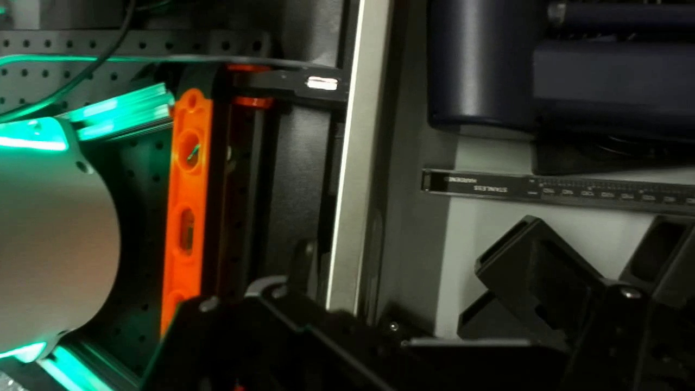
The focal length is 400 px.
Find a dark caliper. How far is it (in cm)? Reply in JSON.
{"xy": [559, 190], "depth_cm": 23.5}
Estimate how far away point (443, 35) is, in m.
0.21
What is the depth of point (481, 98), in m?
0.20
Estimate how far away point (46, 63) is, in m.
0.33
